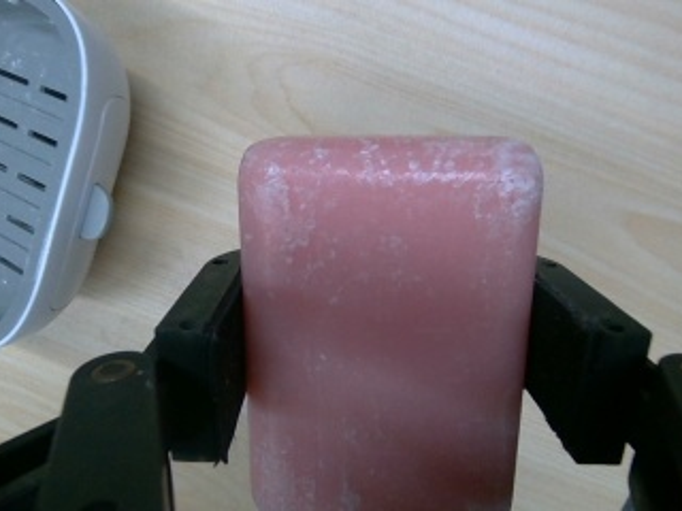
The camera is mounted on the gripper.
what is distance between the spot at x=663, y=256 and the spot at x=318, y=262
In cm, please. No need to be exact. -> 19 cm.
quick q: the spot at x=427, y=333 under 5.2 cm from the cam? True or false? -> False.
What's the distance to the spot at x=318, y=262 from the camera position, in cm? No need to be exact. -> 7 cm.
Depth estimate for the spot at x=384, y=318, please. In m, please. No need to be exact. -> 0.08 m.
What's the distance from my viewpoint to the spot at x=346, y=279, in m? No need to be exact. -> 0.07 m.
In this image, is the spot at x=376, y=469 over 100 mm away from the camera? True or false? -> False.
